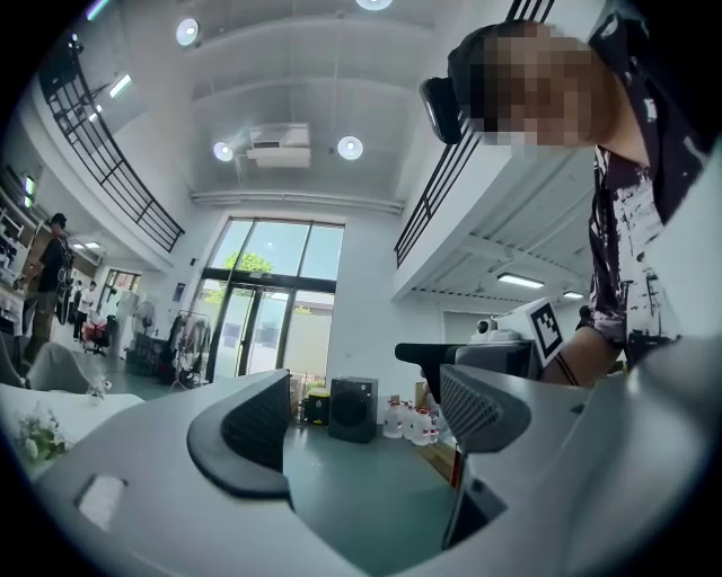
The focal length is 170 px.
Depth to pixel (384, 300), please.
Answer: 3.73 m
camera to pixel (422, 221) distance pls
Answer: 2.74 m
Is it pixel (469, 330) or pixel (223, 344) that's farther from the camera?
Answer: pixel (469, 330)
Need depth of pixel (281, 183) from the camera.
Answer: 4.31 m
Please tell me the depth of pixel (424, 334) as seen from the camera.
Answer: 3.54 m
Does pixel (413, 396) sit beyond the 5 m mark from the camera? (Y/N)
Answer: N
